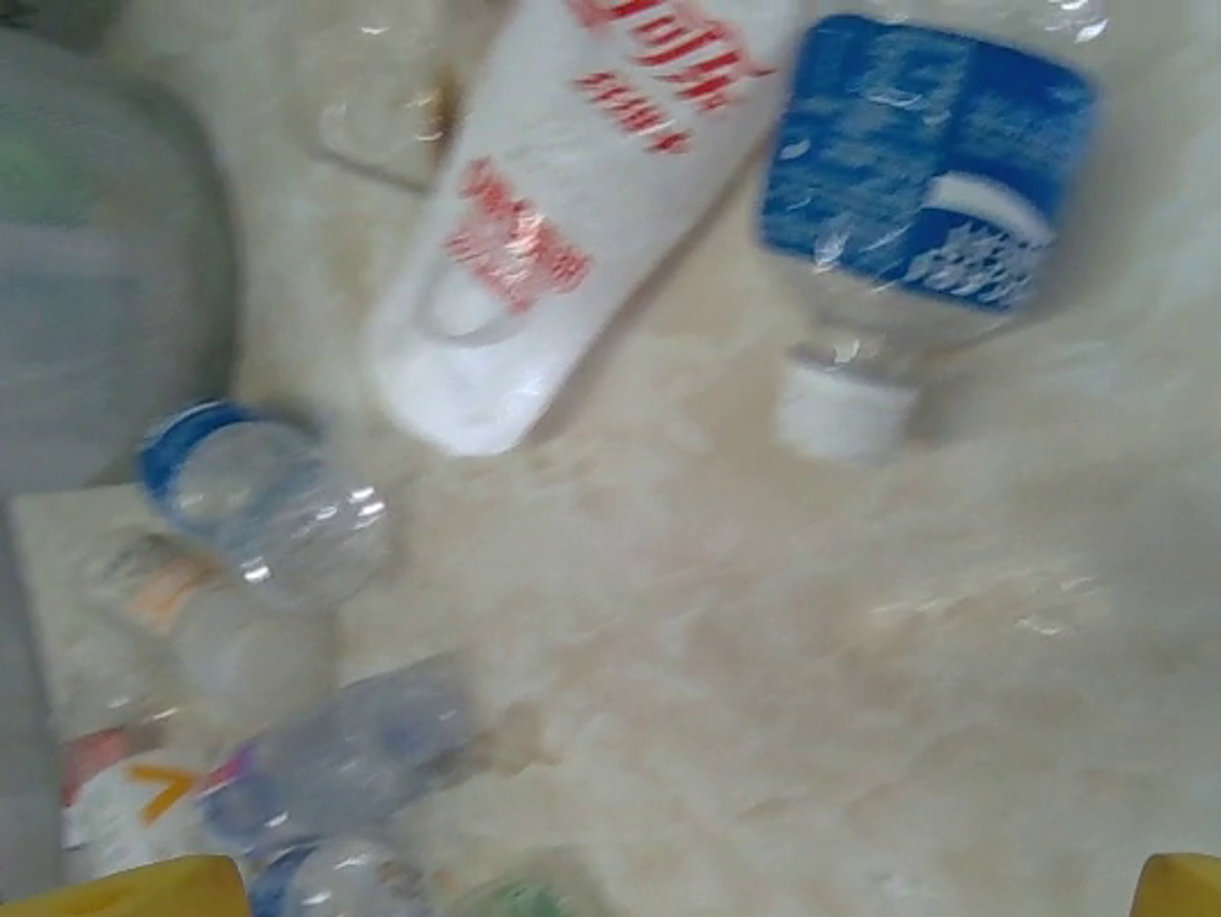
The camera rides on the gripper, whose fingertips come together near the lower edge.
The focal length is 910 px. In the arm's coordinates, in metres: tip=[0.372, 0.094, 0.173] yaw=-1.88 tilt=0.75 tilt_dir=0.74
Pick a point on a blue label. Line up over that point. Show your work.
Blue label: pixel (931, 147)
Where the gripper would land: (1103, 652)
Gap right in the picture ~ -0.019 m
Gap up in the picture ~ 0.105 m
Picture right, in the arm's axes = (cos(yaw), sin(yaw)) = (cos(-1.88), sin(-1.88)) = (-0.304, -0.953)
Picture up, in the arm's axes = (-sin(yaw), cos(yaw)) = (0.953, -0.304)
Move = gap right * picture right + gap up * picture up = -0.019 * (-0.304, -0.953) + 0.105 * (0.953, -0.304) = (0.106, -0.014) m
Goal = tip + move = (0.372, 0.094) + (0.106, -0.014) = (0.478, 0.080) m
Length of the move = sqrt(0.106**2 + (-0.014)**2) = 0.107 m
Lined up already (within 0.02 m)? 0.107 >= 0.02, so no
